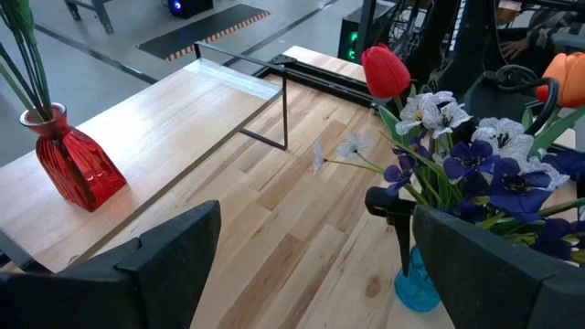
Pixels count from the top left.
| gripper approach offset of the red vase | 192 millimetres |
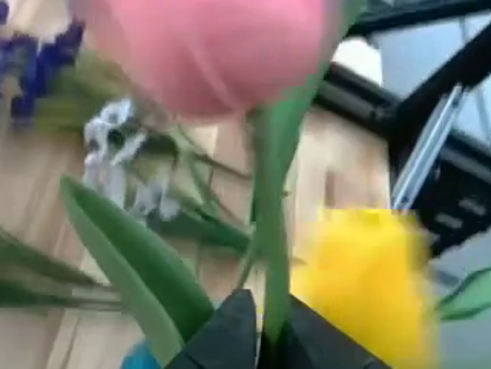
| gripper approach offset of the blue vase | 201 millimetres |
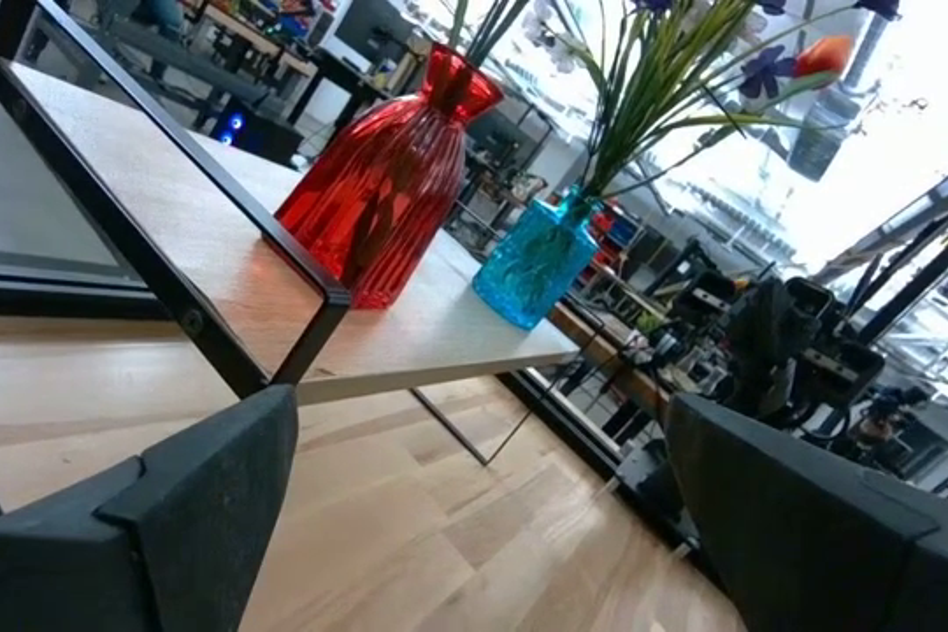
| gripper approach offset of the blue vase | 319 millimetres |
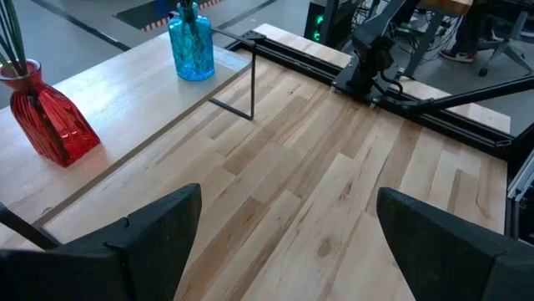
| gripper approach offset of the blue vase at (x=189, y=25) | 333 millimetres |
